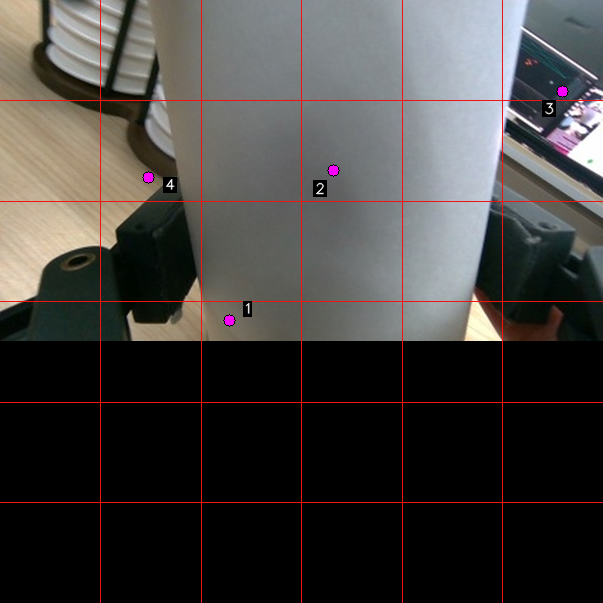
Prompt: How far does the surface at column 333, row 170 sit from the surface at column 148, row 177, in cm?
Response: approximately 19.3 cm

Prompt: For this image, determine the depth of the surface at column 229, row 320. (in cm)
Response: approximately 6.7 cm

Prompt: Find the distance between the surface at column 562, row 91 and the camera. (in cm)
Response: approximately 157.6 cm

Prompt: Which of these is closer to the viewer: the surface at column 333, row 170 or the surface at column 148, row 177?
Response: the surface at column 333, row 170

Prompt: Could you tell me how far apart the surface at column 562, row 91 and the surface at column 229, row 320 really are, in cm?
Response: approximately 207.9 cm

